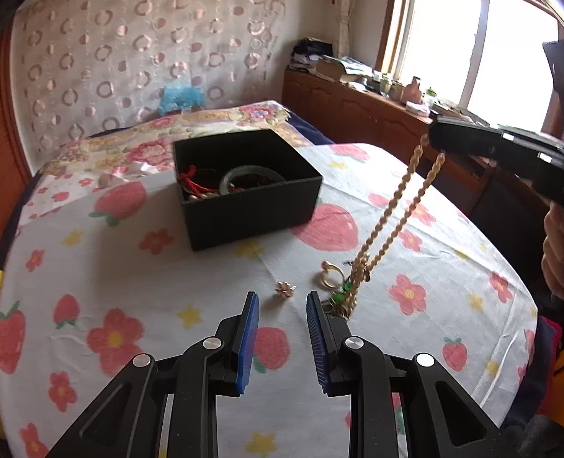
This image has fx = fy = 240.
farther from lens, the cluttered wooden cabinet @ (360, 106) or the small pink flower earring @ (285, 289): the cluttered wooden cabinet
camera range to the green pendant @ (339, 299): 6.8 in
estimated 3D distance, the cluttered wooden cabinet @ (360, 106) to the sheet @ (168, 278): 62.9 in
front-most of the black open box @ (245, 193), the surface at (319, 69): the black open box @ (245, 193)
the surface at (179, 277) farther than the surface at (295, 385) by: 2.0 in
